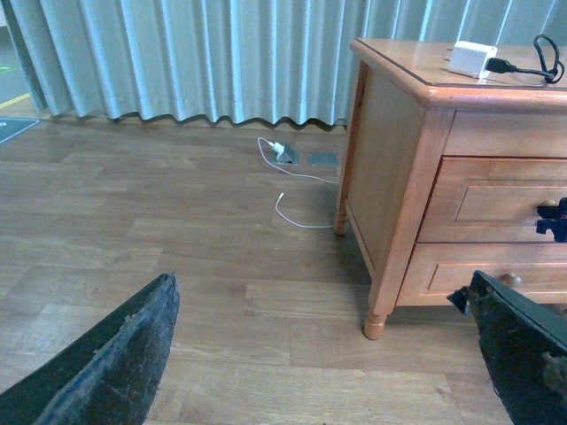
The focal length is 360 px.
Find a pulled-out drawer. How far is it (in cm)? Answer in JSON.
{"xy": [485, 199], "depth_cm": 52.3}
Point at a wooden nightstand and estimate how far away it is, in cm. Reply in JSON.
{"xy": [454, 158], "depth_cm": 48.2}
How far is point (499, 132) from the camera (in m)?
0.458
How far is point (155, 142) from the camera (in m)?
1.558
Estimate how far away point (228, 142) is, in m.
1.577
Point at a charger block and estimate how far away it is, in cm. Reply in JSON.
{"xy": [469, 57], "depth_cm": 44.8}
